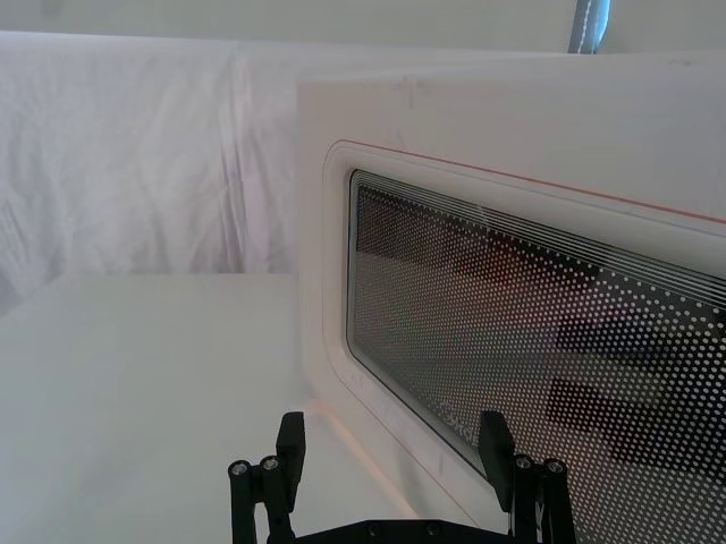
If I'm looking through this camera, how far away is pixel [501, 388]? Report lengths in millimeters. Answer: 202 mm
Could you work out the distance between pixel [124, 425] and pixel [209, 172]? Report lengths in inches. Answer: 15.5 in
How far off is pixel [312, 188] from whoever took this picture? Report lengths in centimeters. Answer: 29.7 cm
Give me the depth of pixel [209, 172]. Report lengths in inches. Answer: 25.1 in
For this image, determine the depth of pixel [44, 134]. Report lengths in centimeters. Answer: 60.0 cm
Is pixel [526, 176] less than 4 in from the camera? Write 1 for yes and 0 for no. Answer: 0
